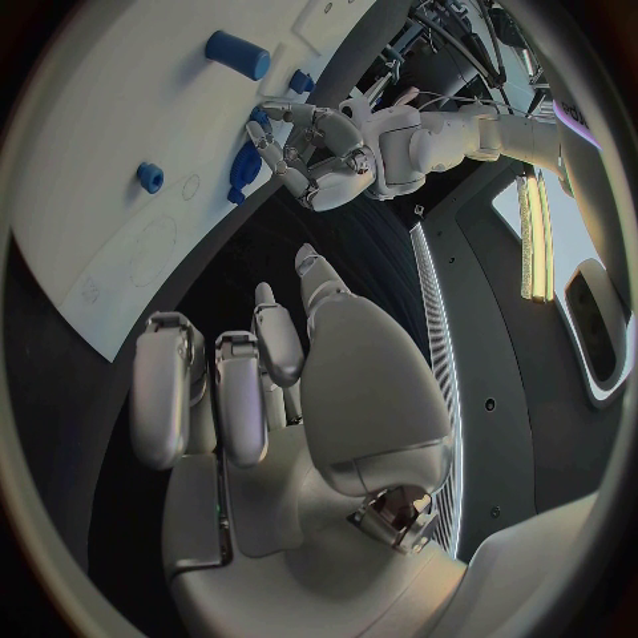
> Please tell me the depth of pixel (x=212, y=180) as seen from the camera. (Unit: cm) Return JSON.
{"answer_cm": 16.4}
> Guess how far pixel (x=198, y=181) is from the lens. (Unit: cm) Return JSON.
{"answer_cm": 14.2}
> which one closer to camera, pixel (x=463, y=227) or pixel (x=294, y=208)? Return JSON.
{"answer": "pixel (x=294, y=208)"}
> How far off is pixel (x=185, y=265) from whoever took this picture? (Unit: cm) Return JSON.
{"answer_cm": 22.2}
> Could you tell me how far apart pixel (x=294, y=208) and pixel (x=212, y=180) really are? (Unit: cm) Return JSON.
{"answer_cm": 92.7}
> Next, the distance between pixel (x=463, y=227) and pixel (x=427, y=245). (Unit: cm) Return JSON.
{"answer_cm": 57.3}
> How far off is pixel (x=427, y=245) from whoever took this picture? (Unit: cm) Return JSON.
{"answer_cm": 223.6}
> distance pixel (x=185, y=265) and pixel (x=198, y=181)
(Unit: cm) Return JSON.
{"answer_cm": 11.9}
